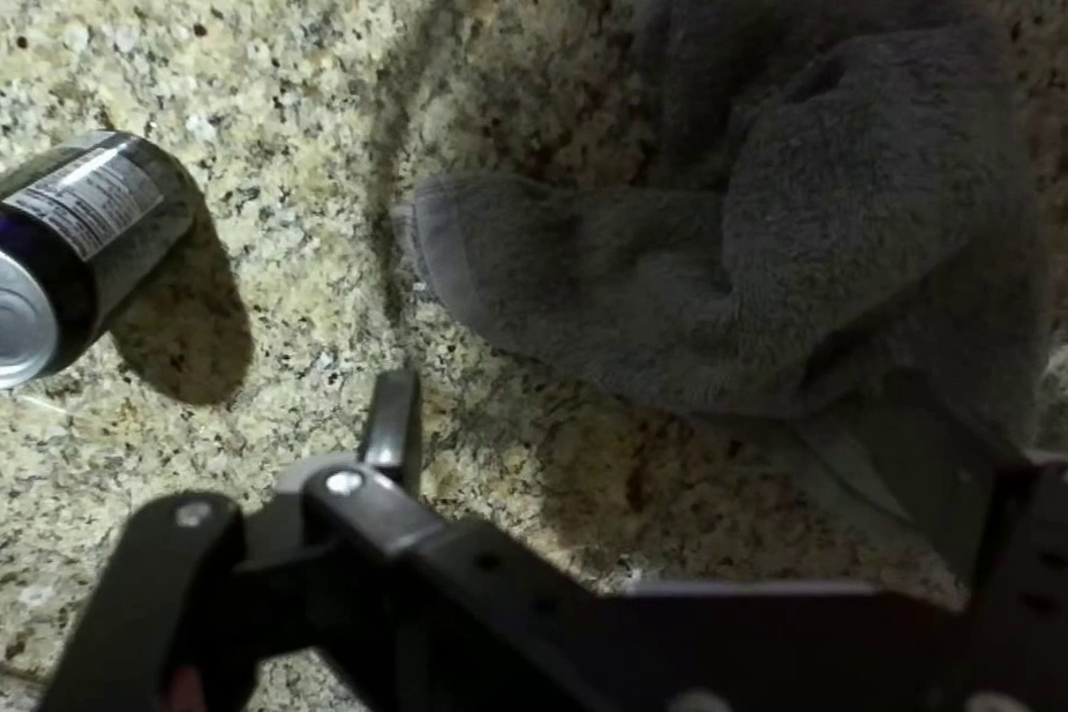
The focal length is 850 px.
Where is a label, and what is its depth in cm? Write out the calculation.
Pixel: (91, 201)
Edges: (60, 168), (116, 238)
Apparent span = √((116 − 60)² + (238 − 168)²) = 90 px
Physical span ≈ 3.3 cm
Distance = focal length × physical span ÷ apparent span = 850 × 3.3 ÷ 90 = 31.2 cm
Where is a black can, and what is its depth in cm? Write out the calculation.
Pixel: (40, 255)
Edges: (1, 177), (87, 349)
Apparent span = √((87 − 1)² + (349 − 177)²) = 192 px
Physical span ≈ 6.6 cm
Distance = focal length × physical span ÷ apparent span = 850 × 6.6 ÷ 192 = 29.2 cm
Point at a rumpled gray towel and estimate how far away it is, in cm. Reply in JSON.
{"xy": [848, 204], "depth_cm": 26.8}
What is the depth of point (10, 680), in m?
0.389
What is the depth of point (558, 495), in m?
0.441
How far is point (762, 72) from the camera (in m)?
0.308
